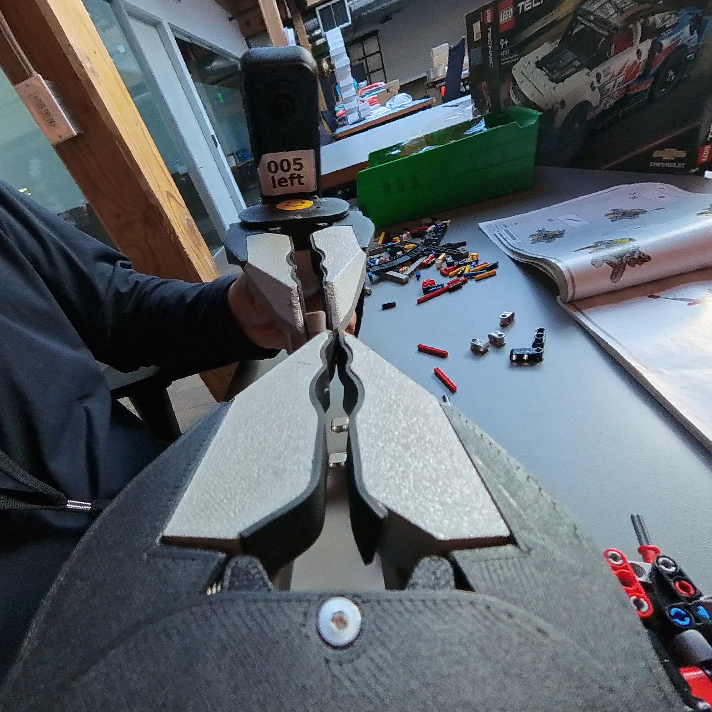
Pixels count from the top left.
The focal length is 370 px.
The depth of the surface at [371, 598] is 5.1 cm.
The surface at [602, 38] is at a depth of 52.9 cm.
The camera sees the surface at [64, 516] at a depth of 25.0 cm.
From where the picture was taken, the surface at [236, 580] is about 5.5 cm away.
